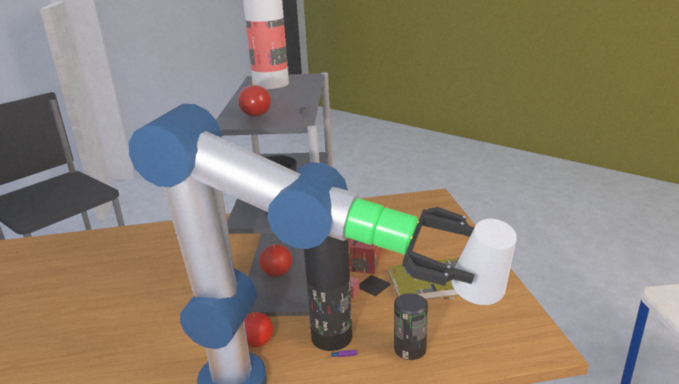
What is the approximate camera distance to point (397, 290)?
129.3cm

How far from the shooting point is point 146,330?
47.82 inches

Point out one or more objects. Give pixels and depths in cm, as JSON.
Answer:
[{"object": "tile", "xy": [373, 285], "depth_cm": 132.4}, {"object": "bottle", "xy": [329, 294], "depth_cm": 106.8}, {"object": "cup", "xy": [487, 262], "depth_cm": 74.8}, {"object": "can", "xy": [410, 326], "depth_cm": 105.5}]

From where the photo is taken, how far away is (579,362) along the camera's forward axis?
1.072m

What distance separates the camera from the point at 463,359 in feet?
3.588

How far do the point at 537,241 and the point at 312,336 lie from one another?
193.4 cm

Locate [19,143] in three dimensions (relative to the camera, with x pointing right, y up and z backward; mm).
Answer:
(-1418, 215, -2428)

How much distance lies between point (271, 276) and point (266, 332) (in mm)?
250

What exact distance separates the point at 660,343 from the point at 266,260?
1.634 meters

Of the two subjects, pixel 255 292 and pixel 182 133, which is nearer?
pixel 182 133

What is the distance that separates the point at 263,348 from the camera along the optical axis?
45.18 inches

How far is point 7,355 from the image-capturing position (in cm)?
116.1

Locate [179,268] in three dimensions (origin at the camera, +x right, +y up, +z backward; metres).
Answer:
(-0.418, -0.200, -1.434)

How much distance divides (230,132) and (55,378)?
23.89 inches

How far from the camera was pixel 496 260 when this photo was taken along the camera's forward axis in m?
0.743

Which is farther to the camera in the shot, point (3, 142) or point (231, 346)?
point (3, 142)

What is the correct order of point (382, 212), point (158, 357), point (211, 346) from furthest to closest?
point (158, 357) > point (211, 346) > point (382, 212)

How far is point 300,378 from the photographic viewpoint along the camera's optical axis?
1068 mm
